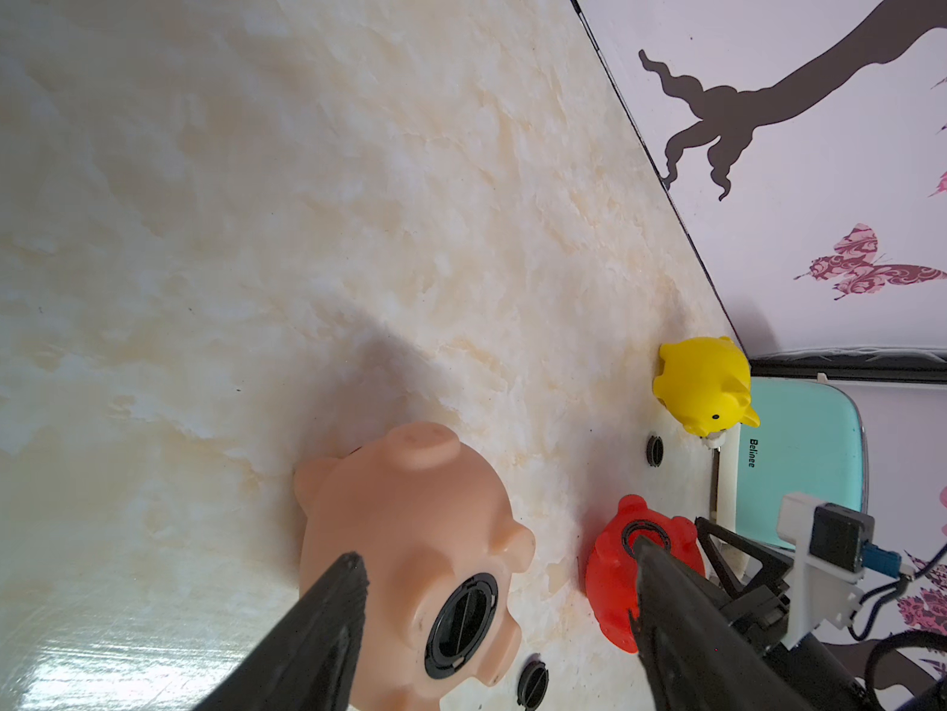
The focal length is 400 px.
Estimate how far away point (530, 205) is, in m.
0.362
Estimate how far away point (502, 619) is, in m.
0.203
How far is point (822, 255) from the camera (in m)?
0.652
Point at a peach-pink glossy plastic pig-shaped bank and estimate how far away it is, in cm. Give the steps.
Pixel: (410, 503)
Edge pixels: (364, 446), (468, 676)
Span in the image = sqrt((468 - 364)**2 + (676 - 446)**2) = 252 px
Physical span ~ 11.2 cm
Depth = focal length * physical span / span in the image = 400 * 11.2 / 252 = 17.8 cm
